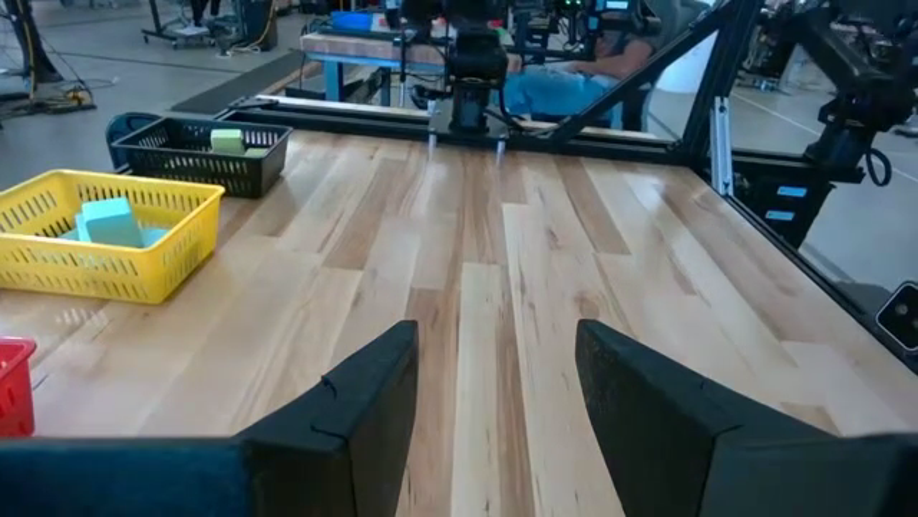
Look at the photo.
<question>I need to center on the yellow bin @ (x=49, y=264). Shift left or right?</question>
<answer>left</answer>
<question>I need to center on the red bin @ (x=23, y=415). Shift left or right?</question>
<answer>left</answer>
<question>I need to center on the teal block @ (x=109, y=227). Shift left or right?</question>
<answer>left</answer>
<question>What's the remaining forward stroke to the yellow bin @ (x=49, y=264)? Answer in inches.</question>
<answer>8.2 inches</answer>
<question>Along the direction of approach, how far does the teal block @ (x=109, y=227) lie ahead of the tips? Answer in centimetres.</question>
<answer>22.9 centimetres</answer>
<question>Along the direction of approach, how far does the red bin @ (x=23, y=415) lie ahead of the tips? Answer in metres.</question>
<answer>0.102 metres</answer>
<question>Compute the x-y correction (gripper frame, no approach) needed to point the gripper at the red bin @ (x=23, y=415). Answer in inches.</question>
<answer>left 9.5 inches, down 4.0 inches</answer>
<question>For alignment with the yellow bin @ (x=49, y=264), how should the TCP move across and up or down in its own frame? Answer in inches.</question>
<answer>left 11.9 inches, down 2.3 inches</answer>
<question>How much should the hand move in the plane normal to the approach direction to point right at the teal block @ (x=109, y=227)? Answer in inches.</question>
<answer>left 10.7 inches, down 1.4 inches</answer>
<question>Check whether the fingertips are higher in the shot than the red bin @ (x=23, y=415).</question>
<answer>yes</answer>
